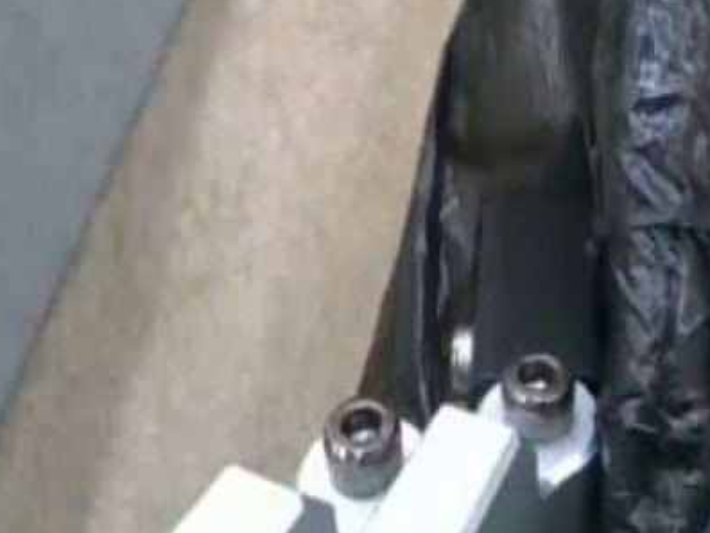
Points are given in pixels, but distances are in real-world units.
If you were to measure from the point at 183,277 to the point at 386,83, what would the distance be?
14.4cm

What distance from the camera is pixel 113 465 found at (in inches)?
20.38

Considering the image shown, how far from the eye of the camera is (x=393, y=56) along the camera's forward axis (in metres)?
0.54

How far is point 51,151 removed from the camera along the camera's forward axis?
1.695 feet

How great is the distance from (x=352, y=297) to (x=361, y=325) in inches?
0.54

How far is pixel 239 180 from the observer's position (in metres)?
0.55

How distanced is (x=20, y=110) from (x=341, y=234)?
6.72 inches

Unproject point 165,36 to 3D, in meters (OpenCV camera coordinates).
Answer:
(-0.116, -0.110, 0.580)

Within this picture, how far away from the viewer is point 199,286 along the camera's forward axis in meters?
0.53

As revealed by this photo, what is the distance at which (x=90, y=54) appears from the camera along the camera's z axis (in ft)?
1.72

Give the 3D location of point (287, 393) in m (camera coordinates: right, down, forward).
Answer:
(-0.033, 0.051, 0.496)

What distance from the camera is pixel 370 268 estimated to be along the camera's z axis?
19.77 inches

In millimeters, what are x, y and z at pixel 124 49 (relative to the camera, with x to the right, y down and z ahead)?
(-133, -97, 549)

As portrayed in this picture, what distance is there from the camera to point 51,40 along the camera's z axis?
49.2cm

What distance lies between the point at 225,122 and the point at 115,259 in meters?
0.09

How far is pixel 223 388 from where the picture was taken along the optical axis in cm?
51.0

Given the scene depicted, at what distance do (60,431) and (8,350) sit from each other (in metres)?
0.04
